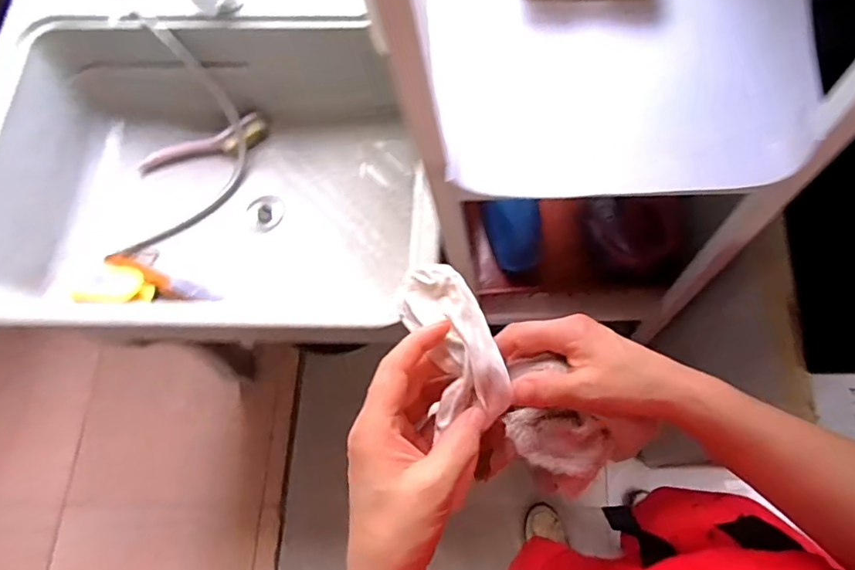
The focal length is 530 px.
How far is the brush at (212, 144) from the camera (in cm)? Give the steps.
Opposite edges: (141, 176), (267, 122)
True span across the line of sight ~ 24.0 cm
Apparent span = sqrt((267 - 141)**2 + (176 - 122)**2) = 137 px
Depth = focal length * true span / apparent span = 530 * 24.0 / 137 = 92.8 cm
